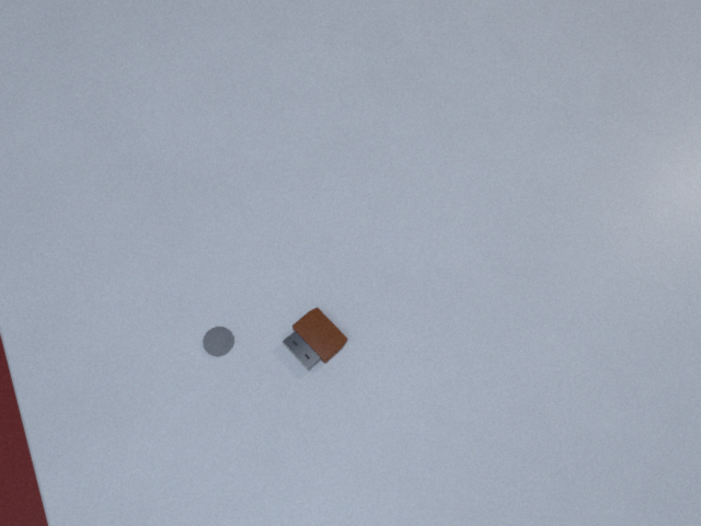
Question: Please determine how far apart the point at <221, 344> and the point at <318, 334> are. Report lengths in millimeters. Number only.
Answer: 62

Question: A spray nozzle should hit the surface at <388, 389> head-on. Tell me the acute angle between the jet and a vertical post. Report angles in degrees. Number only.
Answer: 0

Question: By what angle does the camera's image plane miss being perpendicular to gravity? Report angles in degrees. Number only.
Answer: 26

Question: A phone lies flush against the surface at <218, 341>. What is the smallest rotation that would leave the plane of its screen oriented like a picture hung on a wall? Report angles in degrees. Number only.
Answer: 90

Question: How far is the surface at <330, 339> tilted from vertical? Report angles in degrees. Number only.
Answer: 90

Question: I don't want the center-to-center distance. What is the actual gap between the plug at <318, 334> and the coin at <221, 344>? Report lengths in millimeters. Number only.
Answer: 31

